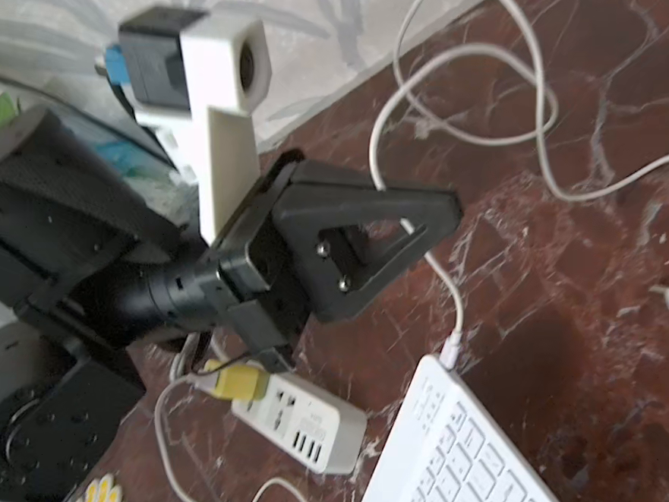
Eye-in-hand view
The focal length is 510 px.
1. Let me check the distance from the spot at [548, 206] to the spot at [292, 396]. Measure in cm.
27.3 cm or so.
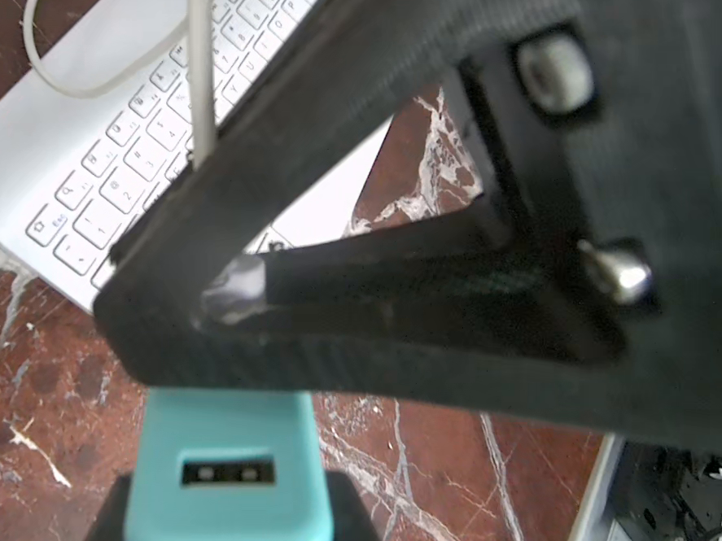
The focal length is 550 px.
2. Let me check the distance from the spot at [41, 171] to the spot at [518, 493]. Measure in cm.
26.5 cm or so.
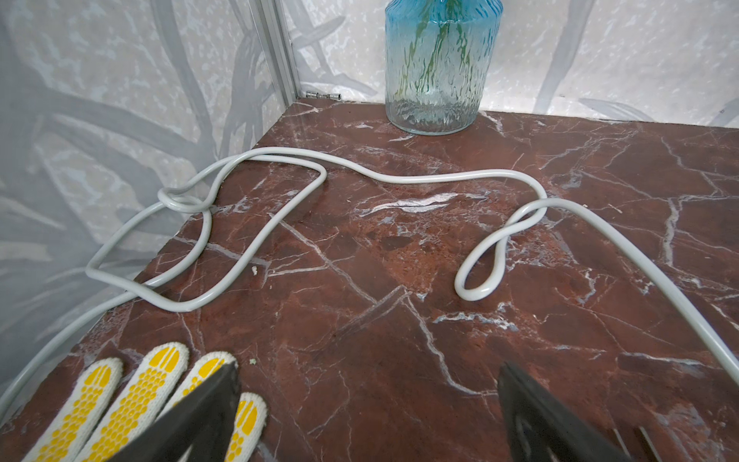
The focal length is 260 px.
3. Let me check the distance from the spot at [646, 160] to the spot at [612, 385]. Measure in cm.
24.5 cm or so.
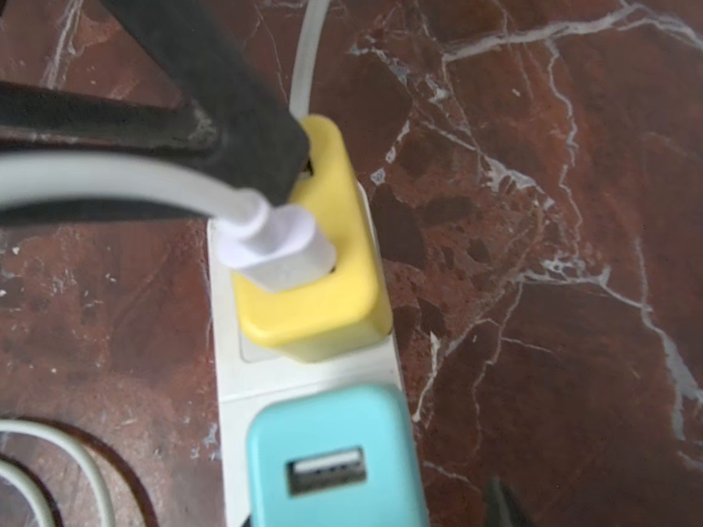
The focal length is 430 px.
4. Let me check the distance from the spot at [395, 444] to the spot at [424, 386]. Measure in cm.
7.4 cm or so.
